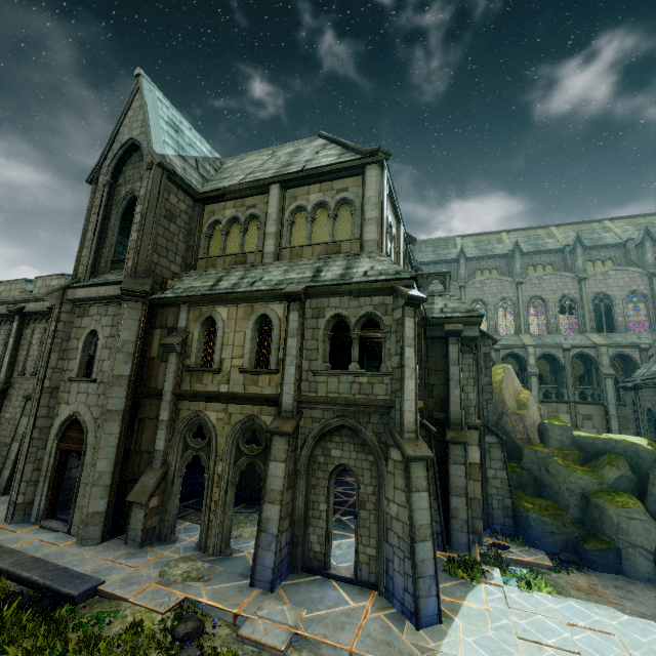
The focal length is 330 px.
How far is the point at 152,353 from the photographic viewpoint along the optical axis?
12820mm

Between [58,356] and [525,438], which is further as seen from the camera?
[525,438]

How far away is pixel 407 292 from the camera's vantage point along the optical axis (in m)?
9.17

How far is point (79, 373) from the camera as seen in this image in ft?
41.8

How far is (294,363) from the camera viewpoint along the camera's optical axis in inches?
404

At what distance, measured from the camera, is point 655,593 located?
955 centimetres

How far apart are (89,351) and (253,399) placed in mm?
7604

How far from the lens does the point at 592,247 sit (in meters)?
39.0

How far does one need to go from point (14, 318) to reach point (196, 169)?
1318 centimetres

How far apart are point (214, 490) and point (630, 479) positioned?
14773mm

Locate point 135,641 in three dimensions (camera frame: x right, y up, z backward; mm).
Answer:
(-3738, -6090, -6379)

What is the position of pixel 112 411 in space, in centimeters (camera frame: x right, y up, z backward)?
(-746, -289, -1134)

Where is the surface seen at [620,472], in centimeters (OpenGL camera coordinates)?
(1069, -526, -1198)

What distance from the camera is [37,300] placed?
58.5 ft

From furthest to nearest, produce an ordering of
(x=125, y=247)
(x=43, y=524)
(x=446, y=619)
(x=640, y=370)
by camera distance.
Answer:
(x=640, y=370)
(x=125, y=247)
(x=43, y=524)
(x=446, y=619)

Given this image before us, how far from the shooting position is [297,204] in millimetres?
13656

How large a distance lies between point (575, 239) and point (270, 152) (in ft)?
116

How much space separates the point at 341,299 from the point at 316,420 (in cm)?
383

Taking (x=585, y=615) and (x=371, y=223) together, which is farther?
(x=371, y=223)

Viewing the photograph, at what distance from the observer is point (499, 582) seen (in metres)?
9.34

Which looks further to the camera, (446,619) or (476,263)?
(476,263)

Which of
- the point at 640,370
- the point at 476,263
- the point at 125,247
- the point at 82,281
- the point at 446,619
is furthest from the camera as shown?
the point at 476,263

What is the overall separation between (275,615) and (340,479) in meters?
13.4
